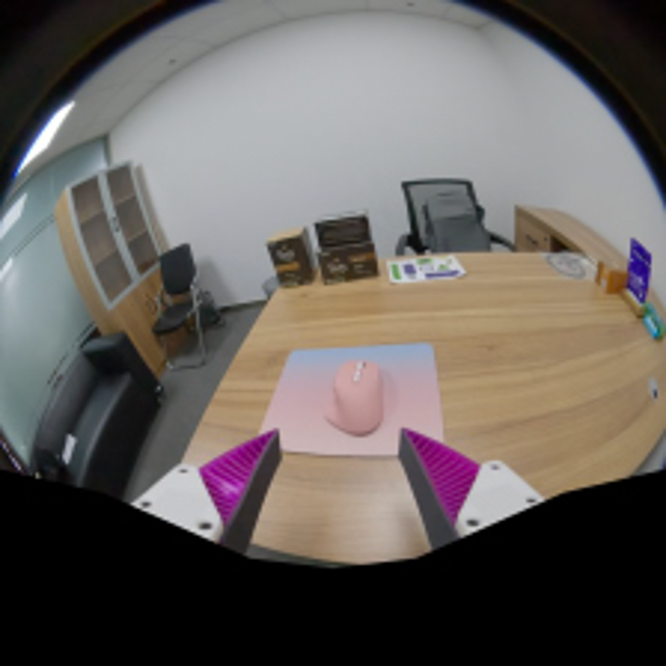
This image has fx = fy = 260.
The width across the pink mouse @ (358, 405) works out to 62 mm.
